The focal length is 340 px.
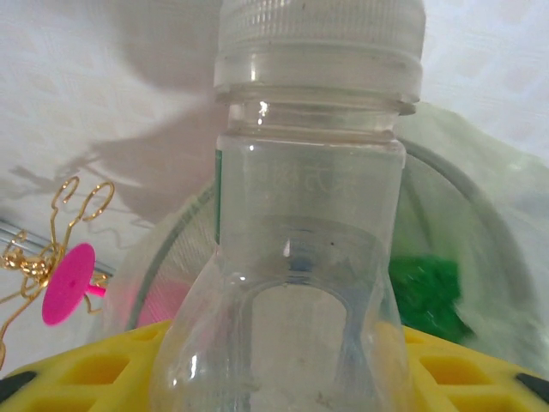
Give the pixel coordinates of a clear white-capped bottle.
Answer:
[310, 215]

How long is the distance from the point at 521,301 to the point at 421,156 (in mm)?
91

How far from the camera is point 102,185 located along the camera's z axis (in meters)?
0.47

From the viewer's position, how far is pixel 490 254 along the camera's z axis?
152 millimetres

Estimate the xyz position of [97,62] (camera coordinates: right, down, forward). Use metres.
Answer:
(-0.160, -0.132, 0.302)

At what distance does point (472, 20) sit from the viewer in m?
0.25

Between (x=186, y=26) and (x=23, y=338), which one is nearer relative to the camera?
(x=186, y=26)

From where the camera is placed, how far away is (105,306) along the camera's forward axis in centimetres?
26.1

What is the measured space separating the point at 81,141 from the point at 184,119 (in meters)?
0.14

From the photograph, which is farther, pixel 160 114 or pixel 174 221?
pixel 160 114

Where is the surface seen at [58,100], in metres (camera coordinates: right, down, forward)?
(-0.223, -0.111, 0.345)

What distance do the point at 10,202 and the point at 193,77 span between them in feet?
1.48

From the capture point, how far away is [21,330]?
2.110 feet

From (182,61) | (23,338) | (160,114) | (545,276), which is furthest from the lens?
(23,338)

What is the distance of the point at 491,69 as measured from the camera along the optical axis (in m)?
0.28

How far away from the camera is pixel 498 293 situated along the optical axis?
0.470 feet

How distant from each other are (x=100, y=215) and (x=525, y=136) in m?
0.59

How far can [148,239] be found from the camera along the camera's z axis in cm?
28.7
